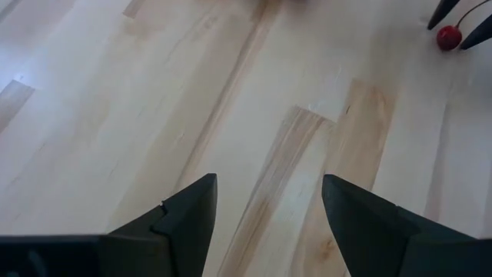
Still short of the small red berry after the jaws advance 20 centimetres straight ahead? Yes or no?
no
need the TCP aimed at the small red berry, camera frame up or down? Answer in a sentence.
Aiming the end effector at the small red berry requires, in the camera image, a move up.
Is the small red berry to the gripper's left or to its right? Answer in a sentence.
Relative to my fingers, the small red berry is on my right.
